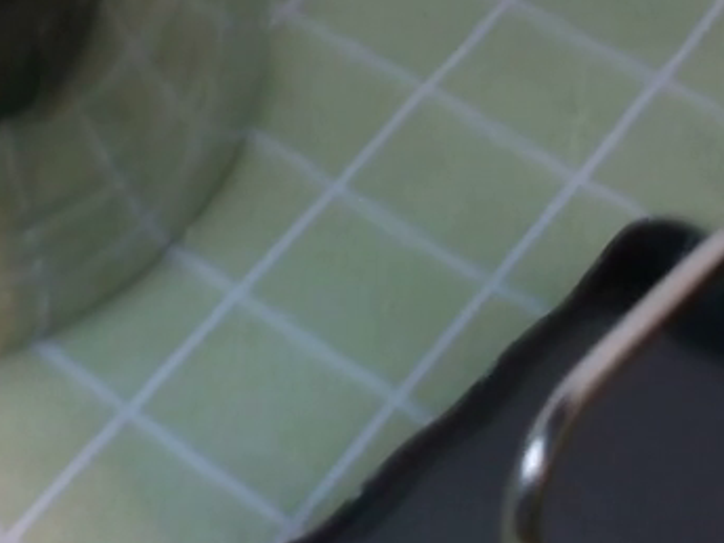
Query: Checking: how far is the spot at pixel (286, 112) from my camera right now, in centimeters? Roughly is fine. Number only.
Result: 35
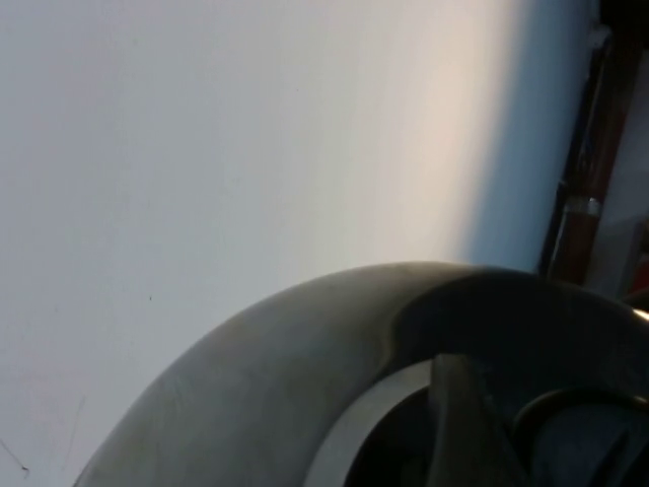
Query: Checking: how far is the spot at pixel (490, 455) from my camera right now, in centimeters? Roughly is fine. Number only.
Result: 8
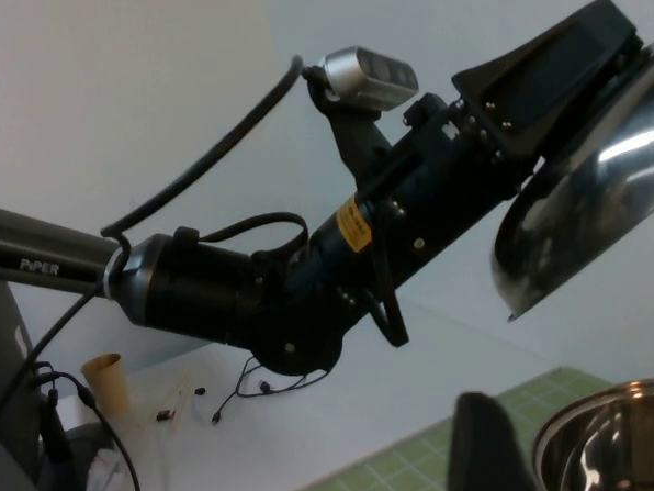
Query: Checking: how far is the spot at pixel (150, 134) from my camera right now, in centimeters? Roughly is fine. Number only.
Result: 109
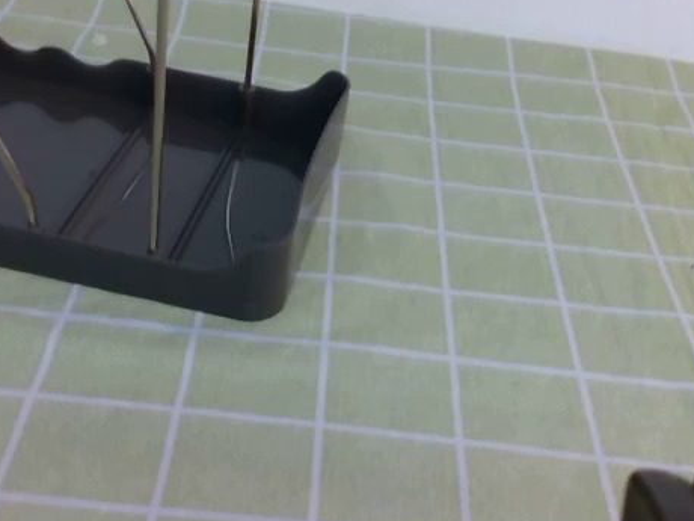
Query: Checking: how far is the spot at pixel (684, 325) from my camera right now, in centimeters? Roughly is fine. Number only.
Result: 38
